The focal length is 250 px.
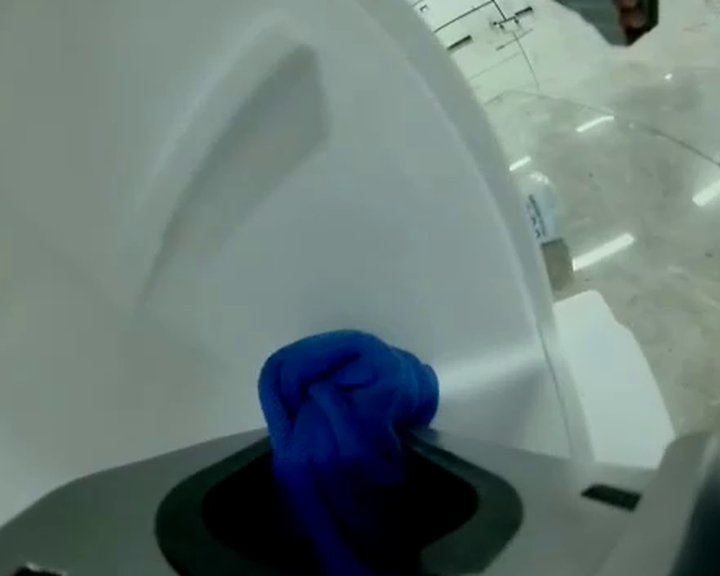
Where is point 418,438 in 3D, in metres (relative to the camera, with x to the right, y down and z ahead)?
(0.021, 0.051, 0.075)

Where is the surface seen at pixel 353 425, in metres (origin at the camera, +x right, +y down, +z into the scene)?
(-0.001, 0.044, 0.073)

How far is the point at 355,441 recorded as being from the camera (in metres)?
0.070

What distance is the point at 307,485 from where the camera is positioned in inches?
2.40

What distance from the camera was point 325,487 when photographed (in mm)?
62

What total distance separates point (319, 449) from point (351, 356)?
3.4 centimetres

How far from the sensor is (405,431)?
0.080m

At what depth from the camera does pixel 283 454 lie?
64mm

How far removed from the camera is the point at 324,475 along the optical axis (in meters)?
0.063

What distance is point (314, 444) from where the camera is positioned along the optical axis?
6.8 cm

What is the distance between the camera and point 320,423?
7.1 centimetres
